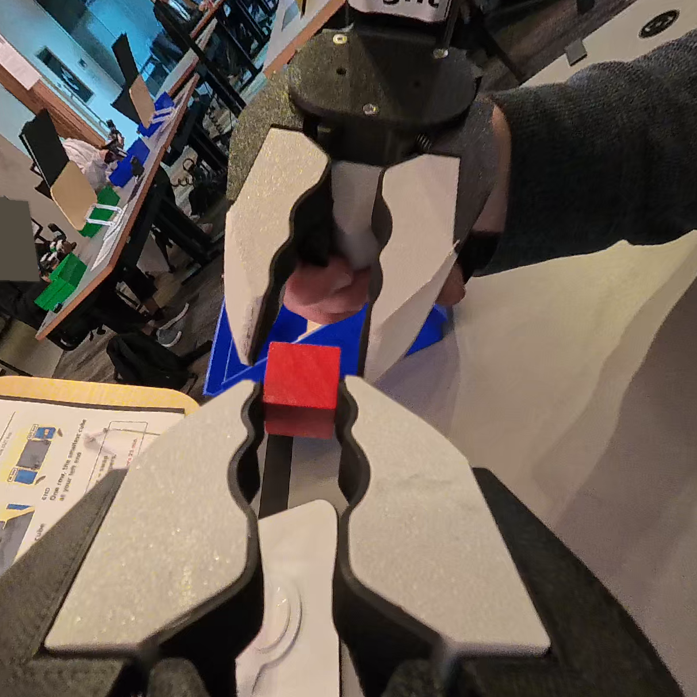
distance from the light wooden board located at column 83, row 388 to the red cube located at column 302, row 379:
37.9 cm
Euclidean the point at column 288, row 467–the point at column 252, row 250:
42.7 cm
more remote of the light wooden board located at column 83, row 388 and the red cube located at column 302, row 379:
the light wooden board
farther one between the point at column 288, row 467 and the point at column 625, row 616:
the point at column 288, row 467
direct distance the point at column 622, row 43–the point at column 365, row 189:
58.3 cm
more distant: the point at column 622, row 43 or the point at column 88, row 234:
the point at column 88, row 234
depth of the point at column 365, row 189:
20.9 cm
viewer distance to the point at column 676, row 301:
39.6 cm
